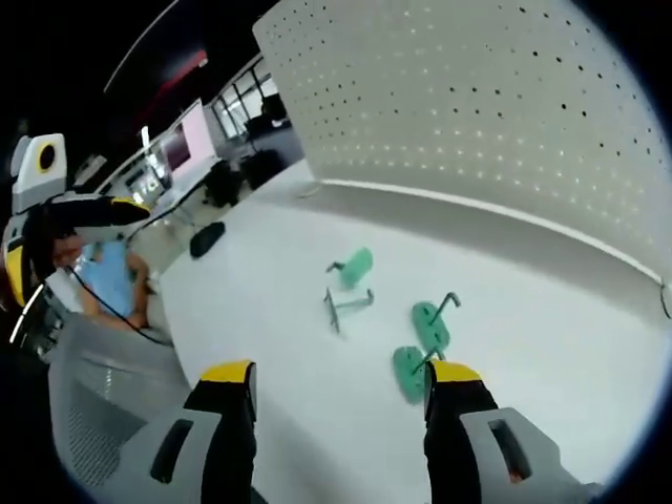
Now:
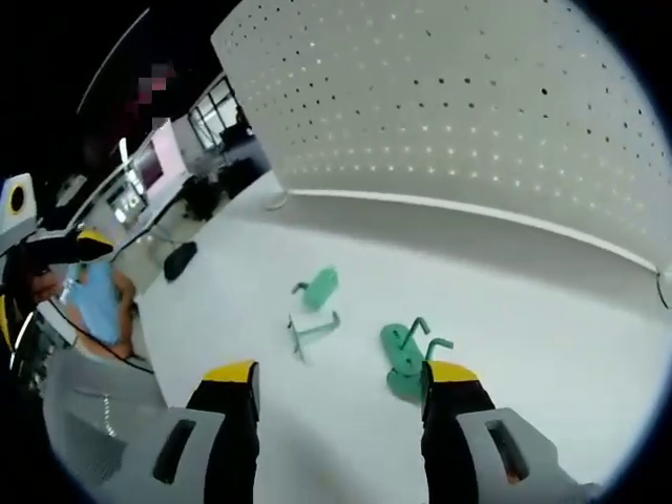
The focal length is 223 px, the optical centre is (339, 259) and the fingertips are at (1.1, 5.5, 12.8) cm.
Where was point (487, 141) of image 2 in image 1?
[512, 148]
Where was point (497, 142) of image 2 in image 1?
[521, 149]
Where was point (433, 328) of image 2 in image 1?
[462, 302]
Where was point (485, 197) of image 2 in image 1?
[508, 199]
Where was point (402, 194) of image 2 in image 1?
[430, 191]
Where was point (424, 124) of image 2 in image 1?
[456, 128]
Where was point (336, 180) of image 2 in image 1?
[368, 173]
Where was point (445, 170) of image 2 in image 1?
[473, 172]
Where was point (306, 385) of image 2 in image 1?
[340, 356]
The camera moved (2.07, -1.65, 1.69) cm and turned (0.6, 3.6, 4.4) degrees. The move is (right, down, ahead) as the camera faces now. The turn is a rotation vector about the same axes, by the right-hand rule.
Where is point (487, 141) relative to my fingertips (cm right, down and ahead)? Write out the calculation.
Same point in image 1: (512, 148)
Lens distortion: too large to triangulate
Estimated depth ~ 15.8 cm
Right of the camera ~ 14.4 cm
Down from the camera ~ -11.5 cm
From the fingertips = (right, down, depth) - fingertips = (14.4, -11.5, 15.8) - (1.1, 5.5, 12.8) = (13.3, -17.0, 3.0) cm
Between the fingers? no
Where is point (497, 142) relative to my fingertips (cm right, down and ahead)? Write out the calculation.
Same point in image 1: (521, 149)
Lens distortion: too large to triangulate
Estimated depth ~ 15.2 cm
Right of the camera ~ 15.1 cm
Down from the camera ~ -11.3 cm
From the fingertips = (right, down, depth) - fingertips = (15.1, -11.3, 15.2) - (1.1, 5.5, 12.8) = (14.0, -16.8, 2.4) cm
Between the fingers? no
